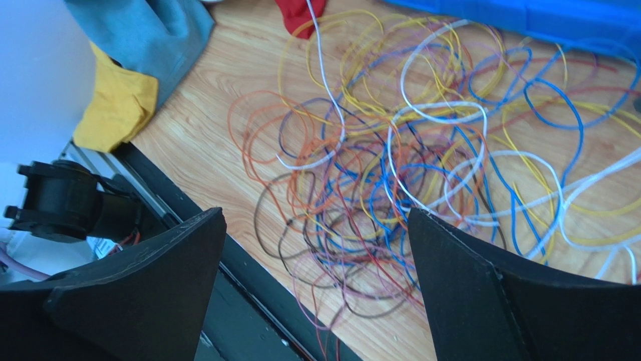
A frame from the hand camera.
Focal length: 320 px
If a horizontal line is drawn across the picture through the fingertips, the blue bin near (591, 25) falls above it.
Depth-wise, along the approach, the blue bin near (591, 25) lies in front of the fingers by 16 cm.
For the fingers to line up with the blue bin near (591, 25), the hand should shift 21 cm to the right.
